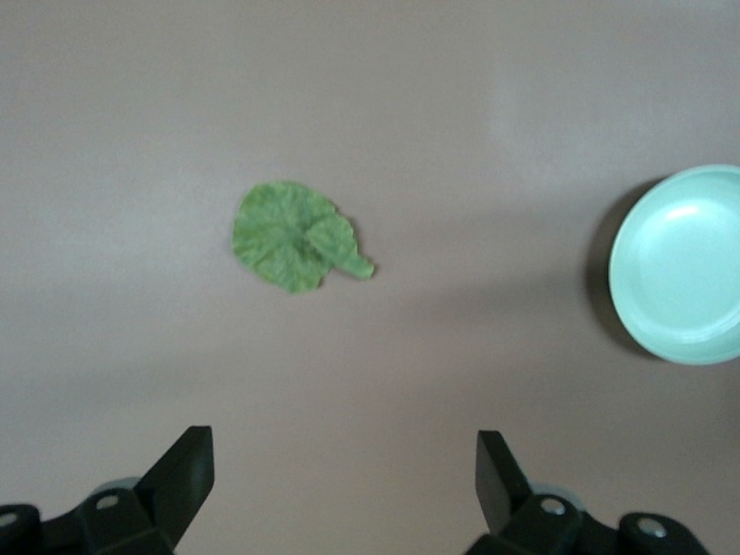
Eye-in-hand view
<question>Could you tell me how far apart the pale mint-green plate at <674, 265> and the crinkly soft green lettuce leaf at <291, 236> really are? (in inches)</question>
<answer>15.7 inches</answer>
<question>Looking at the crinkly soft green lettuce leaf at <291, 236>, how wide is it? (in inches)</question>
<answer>4.0 inches</answer>
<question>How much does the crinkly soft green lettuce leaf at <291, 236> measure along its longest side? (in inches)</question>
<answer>5.8 inches</answer>
